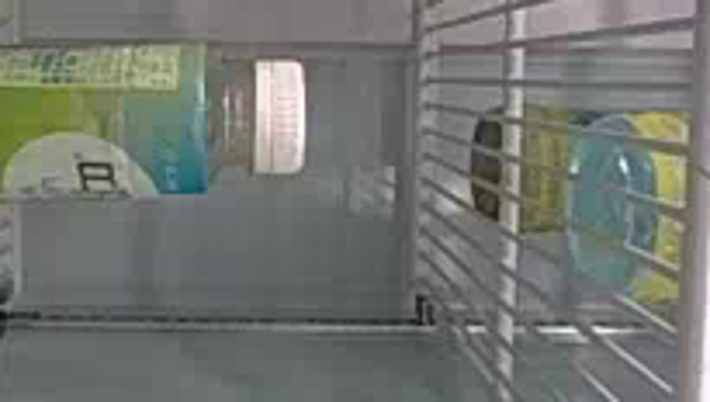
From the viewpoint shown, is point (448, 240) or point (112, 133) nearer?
point (112, 133)

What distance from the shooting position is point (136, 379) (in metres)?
0.409

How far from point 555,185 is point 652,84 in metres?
0.104

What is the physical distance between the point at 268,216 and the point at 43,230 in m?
0.157

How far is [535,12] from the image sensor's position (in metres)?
0.521

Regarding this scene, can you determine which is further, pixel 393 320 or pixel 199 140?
pixel 393 320

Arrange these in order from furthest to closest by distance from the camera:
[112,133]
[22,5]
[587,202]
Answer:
[22,5]
[587,202]
[112,133]

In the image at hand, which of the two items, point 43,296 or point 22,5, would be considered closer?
point 22,5

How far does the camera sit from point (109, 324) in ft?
1.591

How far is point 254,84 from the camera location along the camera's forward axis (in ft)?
0.836

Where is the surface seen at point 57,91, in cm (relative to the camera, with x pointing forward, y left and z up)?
(22.9, 9.5, 3.5)

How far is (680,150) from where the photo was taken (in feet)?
0.696

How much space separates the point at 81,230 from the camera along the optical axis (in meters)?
0.509

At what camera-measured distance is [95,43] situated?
1.595 ft

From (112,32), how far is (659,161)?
362mm

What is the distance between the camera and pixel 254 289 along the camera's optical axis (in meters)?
0.532

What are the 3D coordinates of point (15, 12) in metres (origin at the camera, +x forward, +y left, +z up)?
(0.470, 0.226, 0.125)

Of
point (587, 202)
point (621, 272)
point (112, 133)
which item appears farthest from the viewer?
point (587, 202)

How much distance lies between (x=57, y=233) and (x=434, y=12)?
30.0cm

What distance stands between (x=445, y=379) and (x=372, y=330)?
0.079m

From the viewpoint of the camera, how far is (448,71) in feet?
1.738

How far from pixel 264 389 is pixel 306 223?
0.151m

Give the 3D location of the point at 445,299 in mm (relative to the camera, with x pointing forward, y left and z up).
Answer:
(496, -55, -62)
